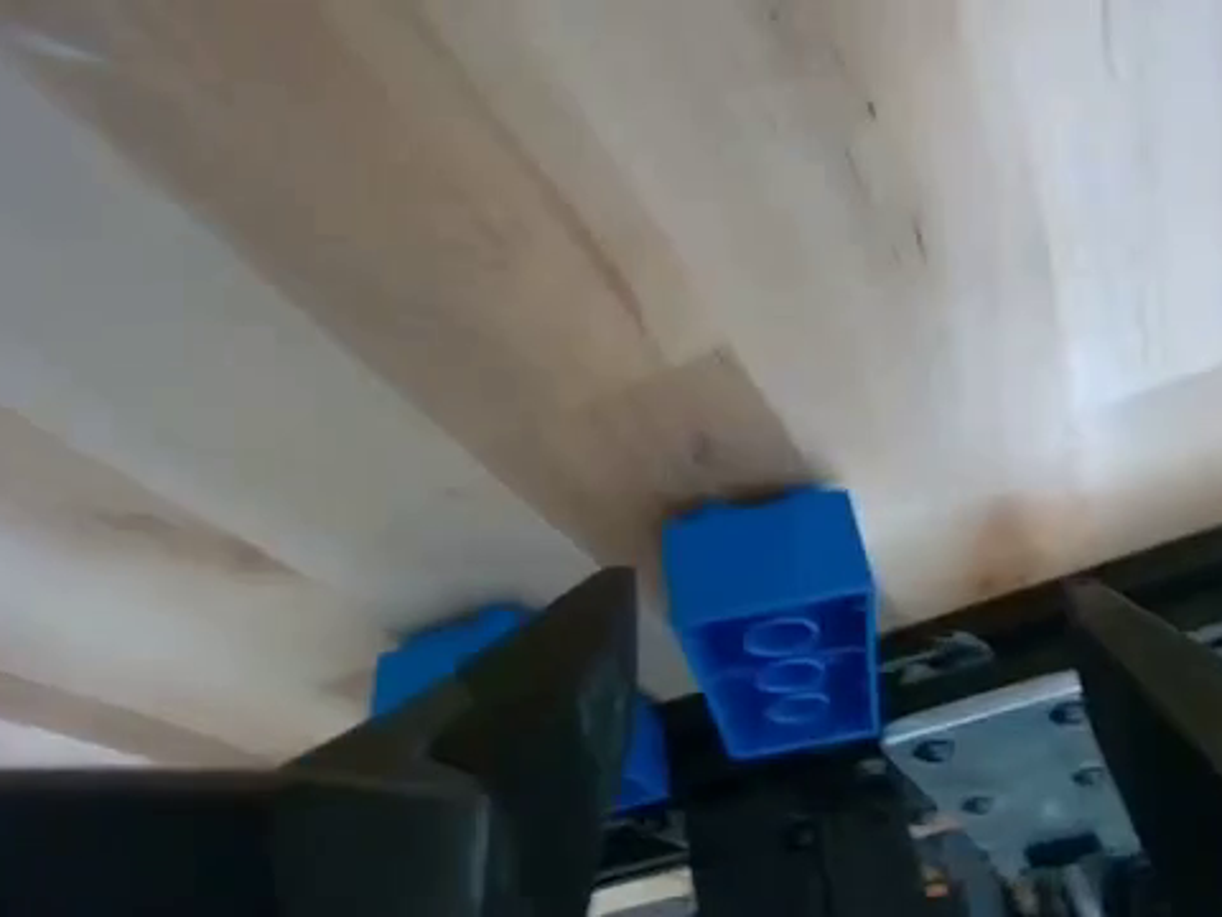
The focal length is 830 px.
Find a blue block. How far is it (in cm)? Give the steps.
Position in the image: (770, 587)
Edge pixels: (680, 642), (873, 607)
Size in pixels = √((873 − 680)² + (642 − 607)²) = 196 px
Real size ≈ 3.1 cm
Depth = focal length × real size ÷ size in pixels = 830 × 3.1 ÷ 196 = 13.1 cm
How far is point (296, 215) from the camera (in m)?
0.09
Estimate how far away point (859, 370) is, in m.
0.12
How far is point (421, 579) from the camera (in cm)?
14.5
